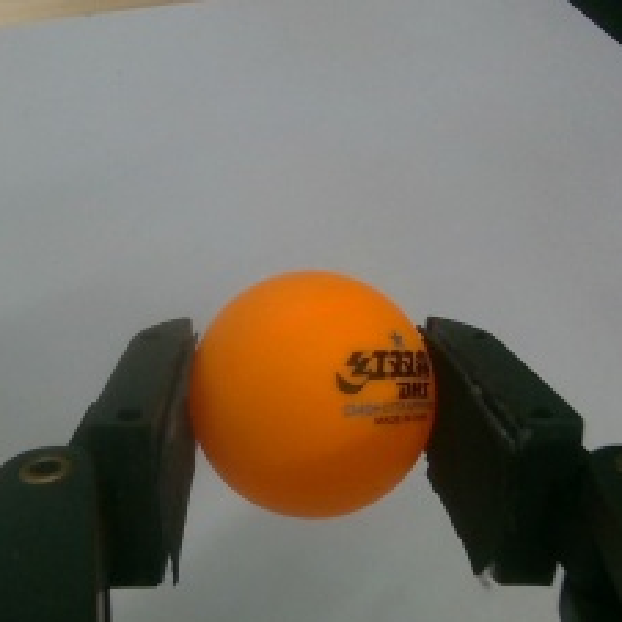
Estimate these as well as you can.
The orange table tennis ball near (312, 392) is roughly 3.2 centimetres across.
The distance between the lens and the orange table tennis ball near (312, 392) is 7.1 centimetres.
